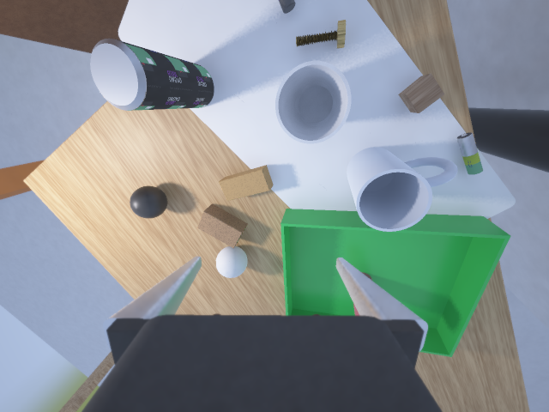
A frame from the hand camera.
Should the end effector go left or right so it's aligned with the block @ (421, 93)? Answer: right
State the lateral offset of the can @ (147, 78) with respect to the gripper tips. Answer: left 10.4 centimetres
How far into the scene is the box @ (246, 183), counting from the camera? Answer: 31.6 centimetres
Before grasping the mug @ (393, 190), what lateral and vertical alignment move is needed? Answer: right 15.7 centimetres; up 1.5 centimetres
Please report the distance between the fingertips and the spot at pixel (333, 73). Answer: 17.5 centimetres
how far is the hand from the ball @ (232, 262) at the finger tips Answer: 24.5 centimetres
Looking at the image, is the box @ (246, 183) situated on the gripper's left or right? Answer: left
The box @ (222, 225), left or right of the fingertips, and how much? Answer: left 8.1 centimetres
